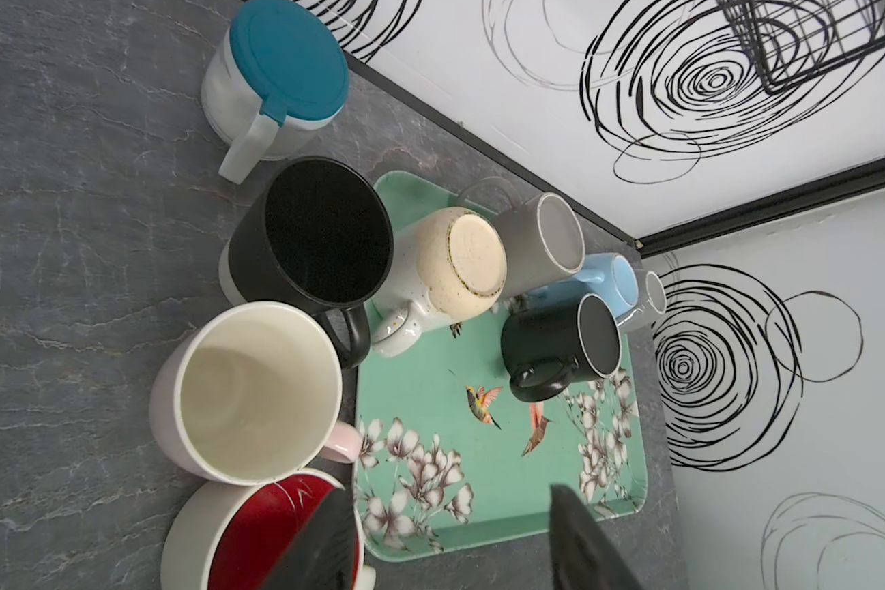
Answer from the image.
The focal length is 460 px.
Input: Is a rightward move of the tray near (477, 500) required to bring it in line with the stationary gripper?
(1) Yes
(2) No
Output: 2
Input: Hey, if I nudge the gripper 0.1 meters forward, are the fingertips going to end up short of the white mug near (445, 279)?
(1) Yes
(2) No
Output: 1
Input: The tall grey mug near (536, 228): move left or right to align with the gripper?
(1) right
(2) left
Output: 2
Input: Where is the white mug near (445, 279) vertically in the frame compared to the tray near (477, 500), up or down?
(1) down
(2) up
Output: 2
